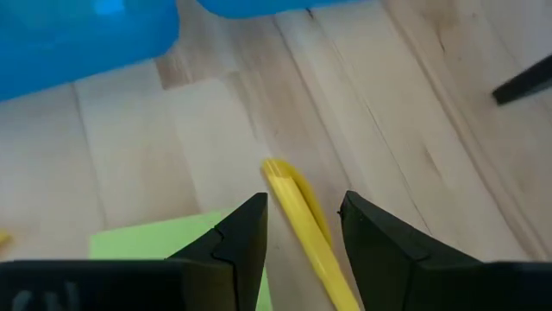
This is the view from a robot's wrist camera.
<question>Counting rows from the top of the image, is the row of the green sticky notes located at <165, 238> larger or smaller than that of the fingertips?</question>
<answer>The row number is larger for the green sticky notes located at <165, 238>.</answer>
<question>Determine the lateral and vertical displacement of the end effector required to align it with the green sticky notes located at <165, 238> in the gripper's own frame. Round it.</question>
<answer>It's 0.06 m left and 0.03 m down in the gripper's frame.</answer>
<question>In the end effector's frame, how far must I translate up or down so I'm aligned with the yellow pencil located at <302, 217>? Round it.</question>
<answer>The up/down move of the end effector in its own frame that lines it up with the yellow pencil located at <302, 217> is 0.02 m down.</answer>
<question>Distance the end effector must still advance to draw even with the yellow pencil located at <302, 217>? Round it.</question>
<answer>About 0.02 m, forward only.</answer>
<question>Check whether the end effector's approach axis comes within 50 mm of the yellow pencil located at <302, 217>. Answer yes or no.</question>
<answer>yes</answer>
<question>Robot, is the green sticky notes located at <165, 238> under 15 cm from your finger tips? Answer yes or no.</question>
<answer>yes</answer>
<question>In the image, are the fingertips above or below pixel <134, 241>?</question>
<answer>The fingertips appear above pixel <134, 241> in the image.</answer>
